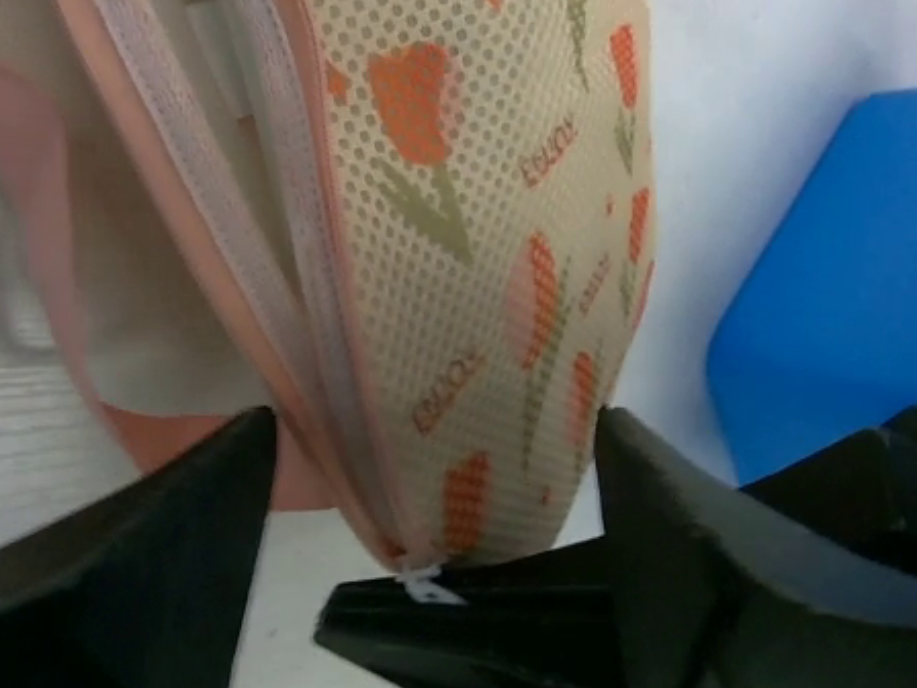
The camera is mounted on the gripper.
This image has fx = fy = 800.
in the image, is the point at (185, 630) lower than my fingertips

Yes.

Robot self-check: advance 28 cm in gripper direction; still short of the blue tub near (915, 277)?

No.

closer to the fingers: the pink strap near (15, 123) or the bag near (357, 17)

The bag.

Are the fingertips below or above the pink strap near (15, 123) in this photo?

Below.

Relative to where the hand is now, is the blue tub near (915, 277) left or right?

Right.

